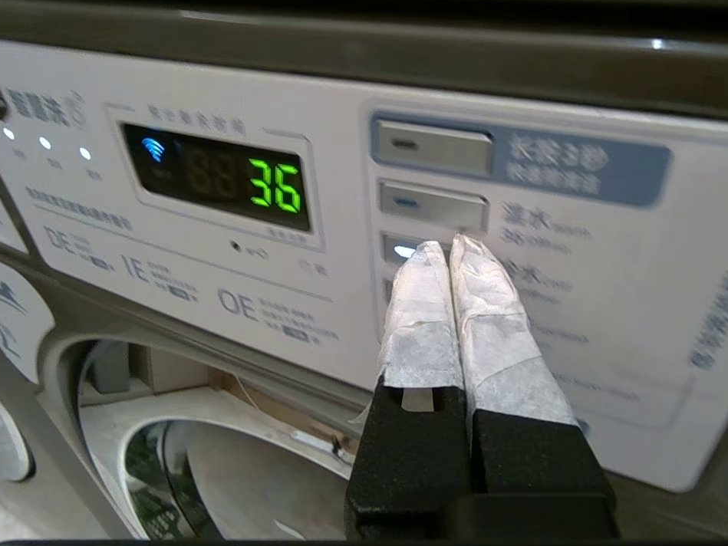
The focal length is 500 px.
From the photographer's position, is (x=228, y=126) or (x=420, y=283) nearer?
(x=420, y=283)

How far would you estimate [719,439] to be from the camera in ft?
0.475

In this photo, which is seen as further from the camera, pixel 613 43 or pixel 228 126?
pixel 228 126

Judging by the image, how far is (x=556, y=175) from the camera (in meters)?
0.129

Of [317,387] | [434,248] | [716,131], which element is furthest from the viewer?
[317,387]

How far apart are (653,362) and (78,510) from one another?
2.594 ft

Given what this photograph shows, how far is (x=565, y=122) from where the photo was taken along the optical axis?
121 millimetres

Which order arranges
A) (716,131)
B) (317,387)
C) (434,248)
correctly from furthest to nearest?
(317,387) > (434,248) > (716,131)

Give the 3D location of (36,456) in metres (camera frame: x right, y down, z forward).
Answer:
(-0.409, 0.231, 0.647)

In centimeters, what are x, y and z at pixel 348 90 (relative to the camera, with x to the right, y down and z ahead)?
(-0.4, -5.3, 14.4)

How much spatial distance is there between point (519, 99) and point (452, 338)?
6.7 cm

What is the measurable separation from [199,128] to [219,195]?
0.025 meters

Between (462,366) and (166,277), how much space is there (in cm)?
16.0

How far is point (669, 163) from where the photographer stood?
11.4cm

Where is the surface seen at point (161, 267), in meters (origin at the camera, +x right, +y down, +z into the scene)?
(-0.085, -0.002, 0.216)

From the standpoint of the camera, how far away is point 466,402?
90 mm

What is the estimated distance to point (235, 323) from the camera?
22.1 centimetres

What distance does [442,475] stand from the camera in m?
0.075

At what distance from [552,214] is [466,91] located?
0.041 metres

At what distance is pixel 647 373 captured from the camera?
14.5 centimetres

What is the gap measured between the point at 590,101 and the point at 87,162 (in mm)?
179

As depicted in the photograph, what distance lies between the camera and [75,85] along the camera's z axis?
0.176 metres

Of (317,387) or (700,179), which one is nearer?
(700,179)
